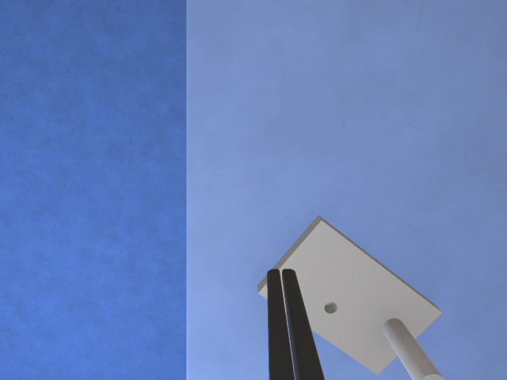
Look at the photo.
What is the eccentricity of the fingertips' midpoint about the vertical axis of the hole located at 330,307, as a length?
13.0 cm
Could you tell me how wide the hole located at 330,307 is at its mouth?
1.2 cm
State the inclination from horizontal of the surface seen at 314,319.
0°
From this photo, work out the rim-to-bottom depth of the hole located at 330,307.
1.3 cm
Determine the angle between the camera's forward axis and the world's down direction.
14°
